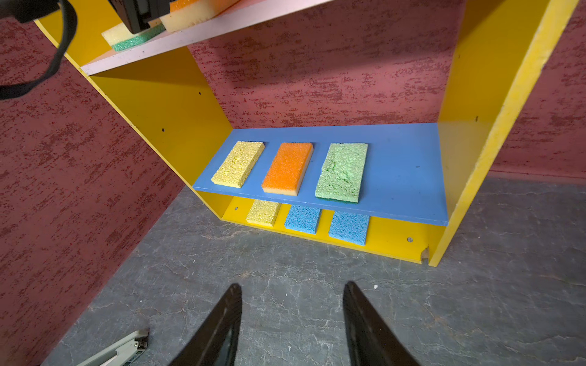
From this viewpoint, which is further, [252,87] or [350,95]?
[252,87]

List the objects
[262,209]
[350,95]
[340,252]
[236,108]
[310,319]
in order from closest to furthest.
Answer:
[310,319], [340,252], [350,95], [262,209], [236,108]

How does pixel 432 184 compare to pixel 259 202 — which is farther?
pixel 259 202

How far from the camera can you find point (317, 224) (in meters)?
0.467

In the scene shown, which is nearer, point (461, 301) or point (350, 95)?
point (461, 301)

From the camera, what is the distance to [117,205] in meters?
0.620

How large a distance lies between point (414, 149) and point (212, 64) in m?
0.527

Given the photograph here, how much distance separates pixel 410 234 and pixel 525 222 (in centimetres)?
19.3

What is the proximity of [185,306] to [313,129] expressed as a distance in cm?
47.0

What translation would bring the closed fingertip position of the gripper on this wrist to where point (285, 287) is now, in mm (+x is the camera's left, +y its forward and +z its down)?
(7, 325, 157)

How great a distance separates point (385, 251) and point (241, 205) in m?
0.375

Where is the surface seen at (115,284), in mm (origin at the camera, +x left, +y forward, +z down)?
(466, 551, 263)

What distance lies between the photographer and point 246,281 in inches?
17.81

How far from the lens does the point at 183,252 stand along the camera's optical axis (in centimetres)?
55.1

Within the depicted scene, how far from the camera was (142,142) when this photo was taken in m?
0.661

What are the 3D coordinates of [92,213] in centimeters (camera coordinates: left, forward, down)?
(54.6, 56.9, 8.8)

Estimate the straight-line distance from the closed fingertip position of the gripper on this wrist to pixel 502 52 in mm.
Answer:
231

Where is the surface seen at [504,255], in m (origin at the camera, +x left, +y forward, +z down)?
(-0.368, 0.349, 0.121)

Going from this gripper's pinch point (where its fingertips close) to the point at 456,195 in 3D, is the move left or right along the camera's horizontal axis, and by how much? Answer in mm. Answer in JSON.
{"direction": "right", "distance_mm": 202}

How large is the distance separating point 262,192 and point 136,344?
378 millimetres

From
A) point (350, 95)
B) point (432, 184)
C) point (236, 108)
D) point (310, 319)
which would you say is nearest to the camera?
point (432, 184)

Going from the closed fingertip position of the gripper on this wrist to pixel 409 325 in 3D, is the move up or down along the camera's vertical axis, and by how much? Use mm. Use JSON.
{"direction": "down", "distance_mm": 169}

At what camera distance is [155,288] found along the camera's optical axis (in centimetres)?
50.5

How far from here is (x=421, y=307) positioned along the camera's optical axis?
33.9 centimetres

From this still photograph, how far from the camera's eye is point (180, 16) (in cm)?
19.9

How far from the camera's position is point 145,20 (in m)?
0.135

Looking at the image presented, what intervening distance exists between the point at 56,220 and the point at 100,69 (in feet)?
1.497
